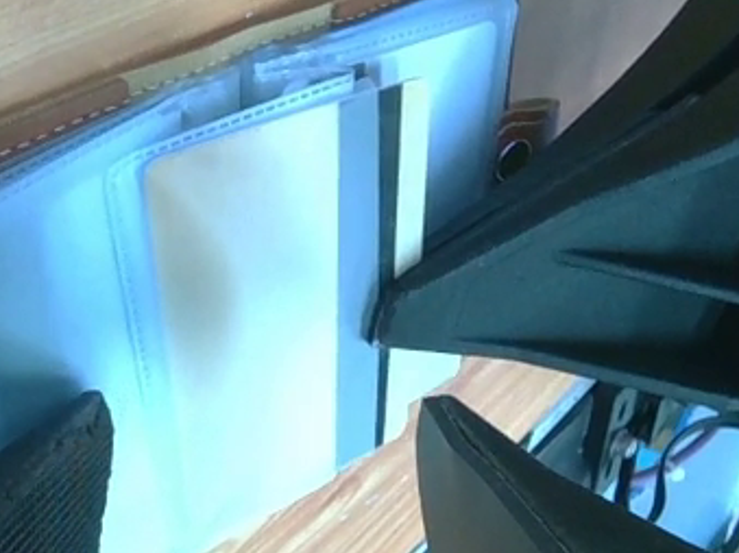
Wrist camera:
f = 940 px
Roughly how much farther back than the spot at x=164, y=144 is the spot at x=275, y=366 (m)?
0.037m more distance.

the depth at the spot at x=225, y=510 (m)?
It's roughly 0.186m from the lens.

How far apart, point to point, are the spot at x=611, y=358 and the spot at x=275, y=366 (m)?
That's roughly 0.070m.

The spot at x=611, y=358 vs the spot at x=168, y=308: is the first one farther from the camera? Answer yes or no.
Yes.

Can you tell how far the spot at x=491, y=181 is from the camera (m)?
I'd estimate 0.206m.

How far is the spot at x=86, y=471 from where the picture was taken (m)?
0.131m or so.

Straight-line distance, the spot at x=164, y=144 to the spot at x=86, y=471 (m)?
Just about 0.049m.

